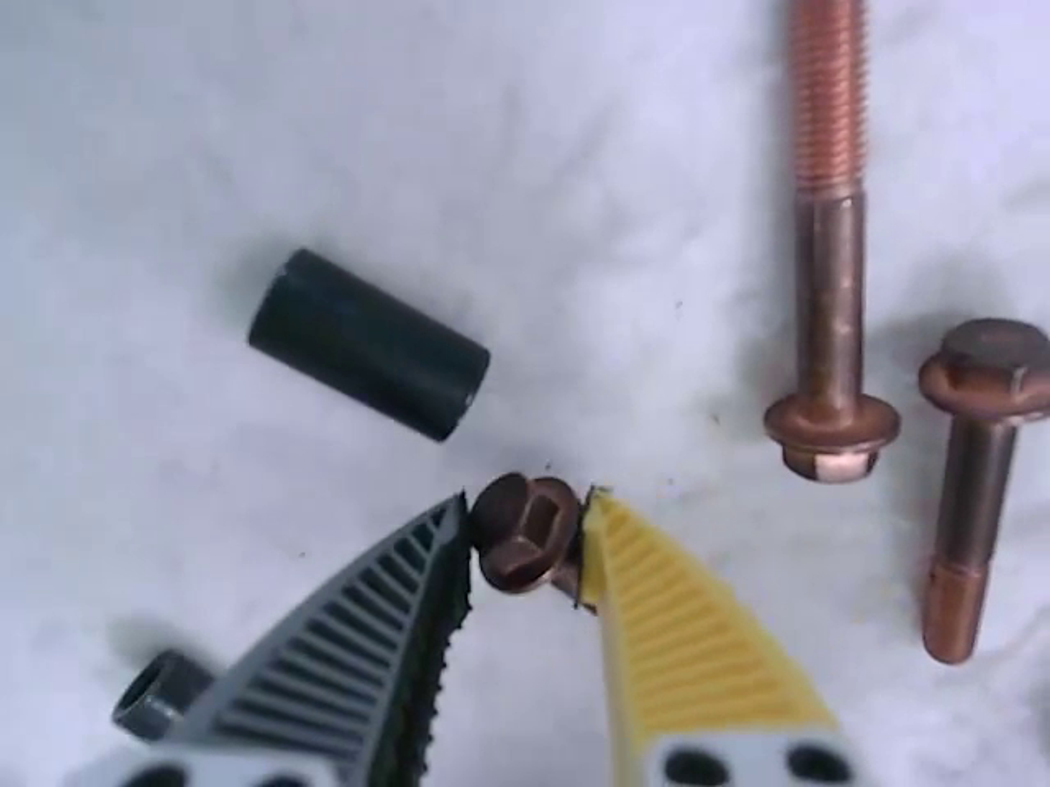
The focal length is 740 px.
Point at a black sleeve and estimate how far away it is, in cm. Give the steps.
Pixel: (369, 341)
Opposite edges: (268, 291), (472, 401)
Apparent span = √((472 − 268)² + (401 − 291)²) = 232 px
True span ≈ 3.5 cm
Depth = focal length × true span / apparent span = 740 × 3.5 / 232 = 11.2 cm
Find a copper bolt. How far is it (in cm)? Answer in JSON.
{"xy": [525, 530], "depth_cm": 11.8}
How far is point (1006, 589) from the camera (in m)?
0.154
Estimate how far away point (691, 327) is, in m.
0.130
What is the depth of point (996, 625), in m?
0.158
